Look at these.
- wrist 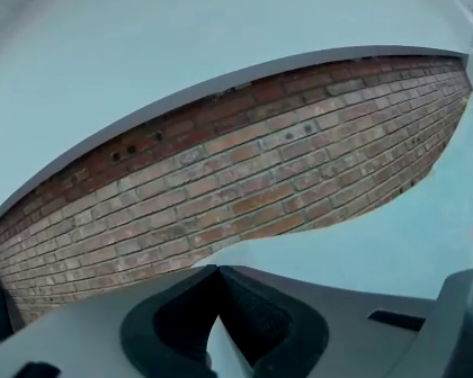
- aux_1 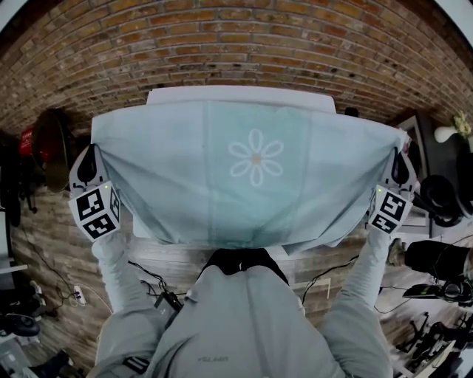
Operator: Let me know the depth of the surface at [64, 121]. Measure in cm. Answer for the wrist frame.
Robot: about 39.1cm
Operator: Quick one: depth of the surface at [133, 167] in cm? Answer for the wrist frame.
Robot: about 55.8cm
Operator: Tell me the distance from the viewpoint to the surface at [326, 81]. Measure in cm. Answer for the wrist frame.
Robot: about 60.5cm
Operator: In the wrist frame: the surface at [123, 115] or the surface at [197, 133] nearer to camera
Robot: the surface at [123, 115]
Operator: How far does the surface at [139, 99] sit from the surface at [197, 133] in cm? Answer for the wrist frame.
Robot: about 22.6cm
